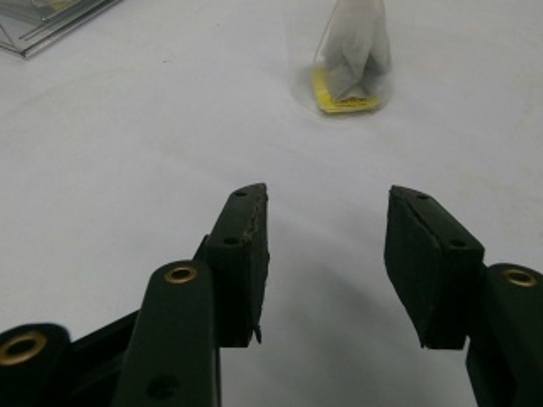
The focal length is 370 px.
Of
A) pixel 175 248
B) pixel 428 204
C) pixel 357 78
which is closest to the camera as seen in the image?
pixel 428 204

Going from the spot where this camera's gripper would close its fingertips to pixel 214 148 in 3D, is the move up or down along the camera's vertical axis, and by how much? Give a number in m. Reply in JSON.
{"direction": "up", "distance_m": 0.030}

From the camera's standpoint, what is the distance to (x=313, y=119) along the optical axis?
16.8 cm

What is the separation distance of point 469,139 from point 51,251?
0.172 meters

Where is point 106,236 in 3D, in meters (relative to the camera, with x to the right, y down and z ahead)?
(-0.061, 0.012, 0.141)

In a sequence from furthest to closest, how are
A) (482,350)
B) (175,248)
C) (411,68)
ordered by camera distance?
1. (411,68)
2. (175,248)
3. (482,350)

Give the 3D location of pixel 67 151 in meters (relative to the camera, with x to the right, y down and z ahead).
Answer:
(-0.090, -0.023, 0.169)

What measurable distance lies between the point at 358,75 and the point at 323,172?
0.158ft

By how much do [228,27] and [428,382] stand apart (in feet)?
0.679

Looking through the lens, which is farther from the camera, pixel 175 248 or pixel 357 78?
pixel 357 78

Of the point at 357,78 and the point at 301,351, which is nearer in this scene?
the point at 301,351

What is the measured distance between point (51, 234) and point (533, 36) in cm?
25.7

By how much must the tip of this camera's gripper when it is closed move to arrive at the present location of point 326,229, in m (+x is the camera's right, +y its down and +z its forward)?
(0.003, 0.003, 0.023)

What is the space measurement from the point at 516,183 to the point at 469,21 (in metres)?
0.123

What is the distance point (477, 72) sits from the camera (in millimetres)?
180

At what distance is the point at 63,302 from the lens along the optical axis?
12.7 cm

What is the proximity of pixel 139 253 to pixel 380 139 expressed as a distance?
0.107m

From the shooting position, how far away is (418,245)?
0.257 feet

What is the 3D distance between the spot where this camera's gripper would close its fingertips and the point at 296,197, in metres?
0.034

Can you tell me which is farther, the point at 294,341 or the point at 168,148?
the point at 168,148

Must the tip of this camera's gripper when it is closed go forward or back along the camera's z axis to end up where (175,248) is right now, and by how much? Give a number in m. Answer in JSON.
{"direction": "forward", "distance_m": 0.024}

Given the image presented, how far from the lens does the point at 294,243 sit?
132 millimetres

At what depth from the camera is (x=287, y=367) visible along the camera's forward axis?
10.8 cm

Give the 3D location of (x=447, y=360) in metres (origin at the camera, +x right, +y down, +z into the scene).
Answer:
(0.052, 0.046, 0.105)

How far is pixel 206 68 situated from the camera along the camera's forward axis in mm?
197

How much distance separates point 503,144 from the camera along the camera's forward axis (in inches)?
5.92

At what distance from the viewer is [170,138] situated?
6.64 inches
